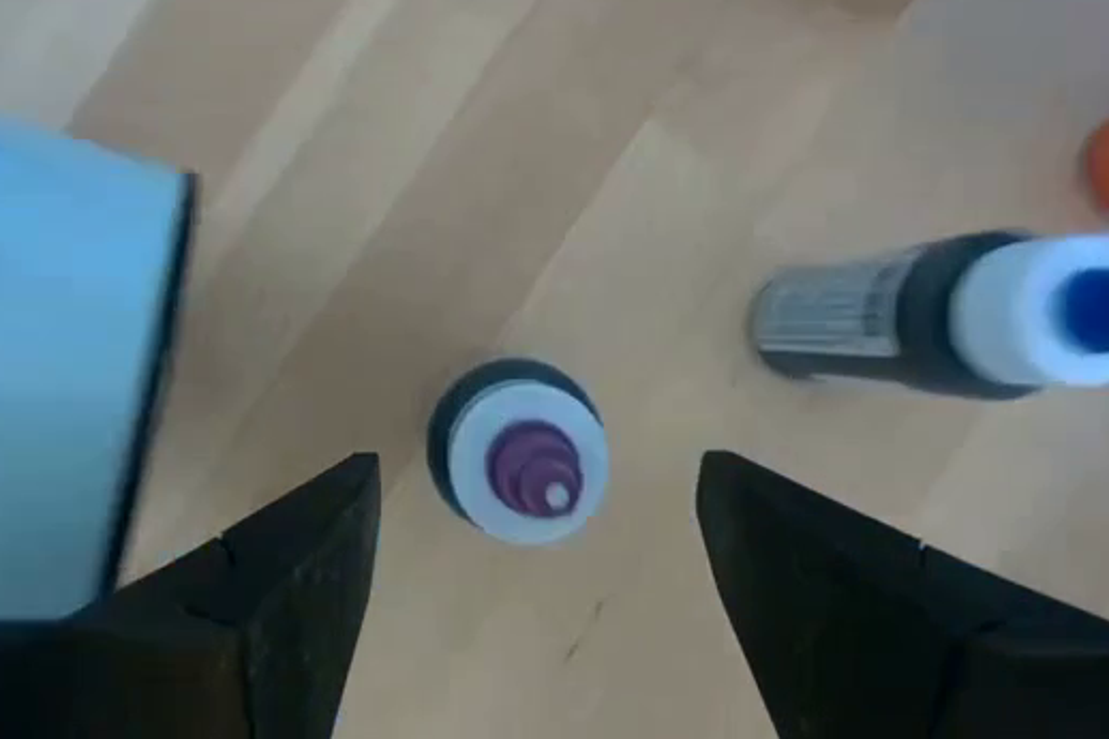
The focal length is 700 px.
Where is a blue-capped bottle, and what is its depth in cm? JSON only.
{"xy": [985, 313], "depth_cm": 12.9}
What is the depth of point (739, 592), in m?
0.091
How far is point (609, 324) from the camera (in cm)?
21.2
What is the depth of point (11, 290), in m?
0.089
